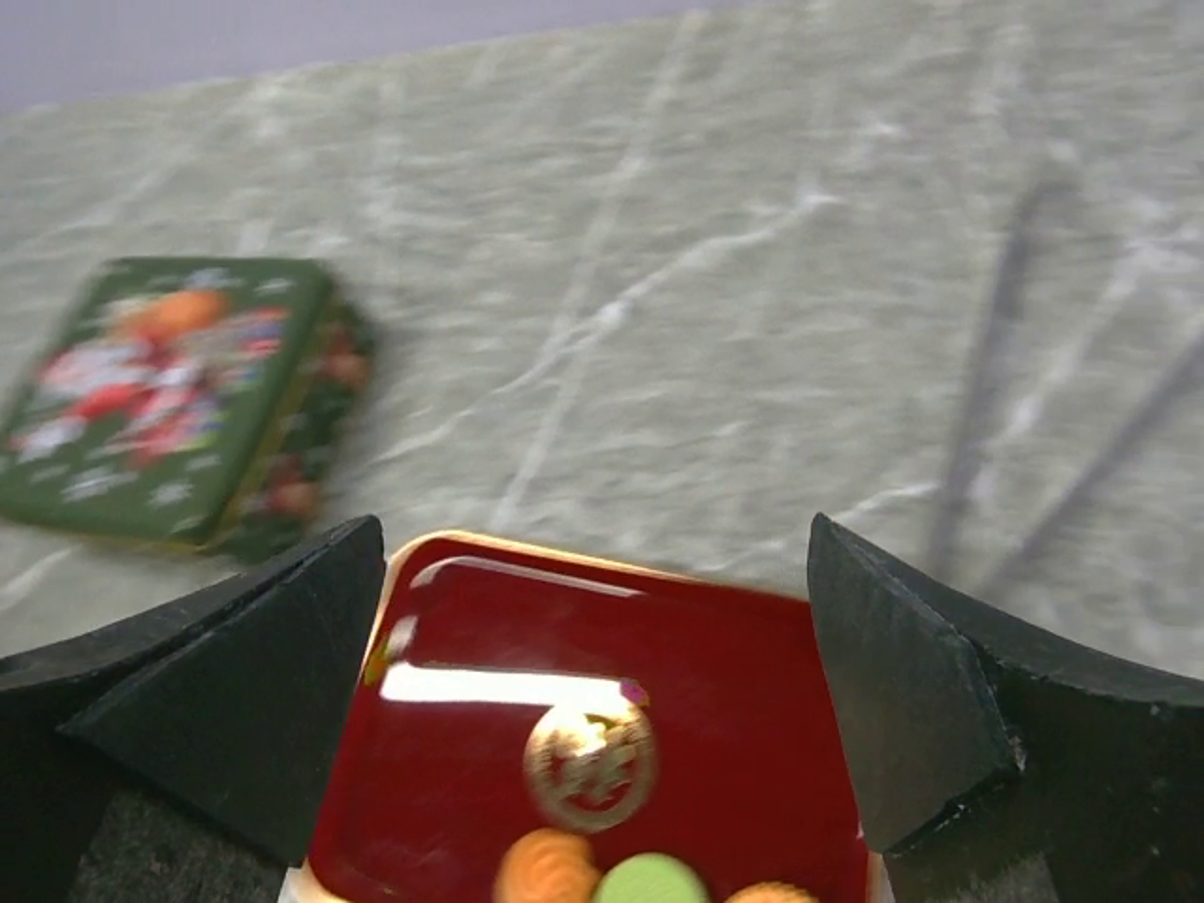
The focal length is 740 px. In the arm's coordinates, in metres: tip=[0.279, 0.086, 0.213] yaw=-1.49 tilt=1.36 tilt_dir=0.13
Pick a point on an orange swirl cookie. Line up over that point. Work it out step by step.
Orange swirl cookie: at (550, 864)
Where the gripper would land: (709, 697)
Error right in the picture: about -0.067 m
Error up in the picture: about -0.066 m
Picture right, in the arm's axes = (cos(yaw), sin(yaw)) = (cos(-1.49), sin(-1.49)) = (0.081, -0.997)
Picture up, in the arm's axes = (-sin(yaw), cos(yaw)) = (0.997, 0.081)
Move = error right * picture right + error up * picture up = -0.067 * (0.081, -0.997) + (-0.066) * (0.997, 0.081) = (-0.071, 0.061) m
Target = tip + move = (0.279, 0.086) + (-0.071, 0.061) = (0.208, 0.147) m
Distance to move = sqrt((-0.071)^2 + 0.061^2) = 0.094 m
Lined up to begin with (within 0.02 m)? 0.094 >= 0.02, so no
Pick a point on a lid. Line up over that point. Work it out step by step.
Lid: at (633, 710)
Where the gripper would land: (709, 697)
Error right in the picture: about -0.035 m
Error up in the picture: about -0.005 m
Picture right, in the arm's axes = (cos(yaw), sin(yaw)) = (cos(-1.49), sin(-1.49)) = (0.081, -0.997)
Picture up, in the arm's axes = (-sin(yaw), cos(yaw)) = (0.997, 0.081)
Move = error right * picture right + error up * picture up = -0.035 * (0.081, -0.997) + (-0.005) * (0.997, 0.081) = (-0.008, 0.034) m
Target = tip + move = (0.279, 0.086) + (-0.008, 0.034) = (0.271, 0.120) m
Distance to move = sqrt((-0.008)^2 + 0.034^2) = 0.035 m
Lined up to begin with (within 0.02 m)? 0.035 >= 0.02, so no
